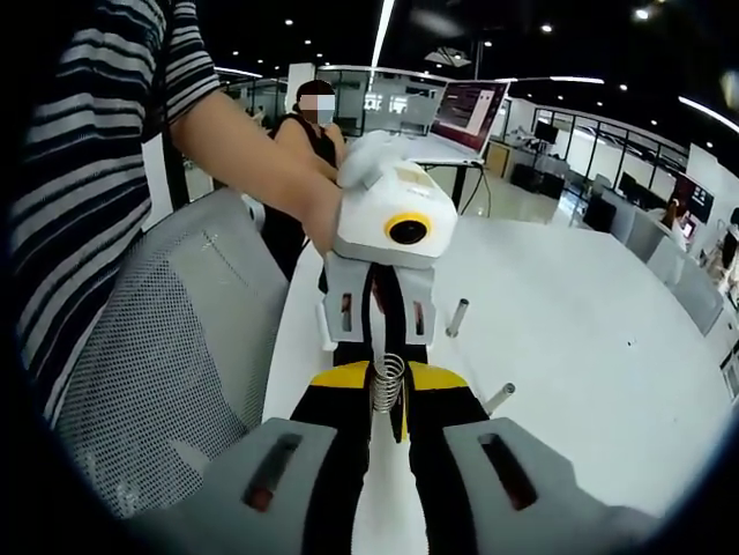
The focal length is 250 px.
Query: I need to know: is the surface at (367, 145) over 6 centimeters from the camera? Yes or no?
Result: yes
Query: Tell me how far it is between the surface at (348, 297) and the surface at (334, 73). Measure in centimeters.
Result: 567.0 centimeters
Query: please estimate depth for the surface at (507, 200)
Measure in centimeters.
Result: 317.3 centimeters
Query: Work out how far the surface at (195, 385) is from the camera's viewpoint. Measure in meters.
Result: 0.159 meters
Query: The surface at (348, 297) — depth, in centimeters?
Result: 15.9 centimeters
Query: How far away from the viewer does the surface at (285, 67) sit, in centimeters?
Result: 345.8 centimeters
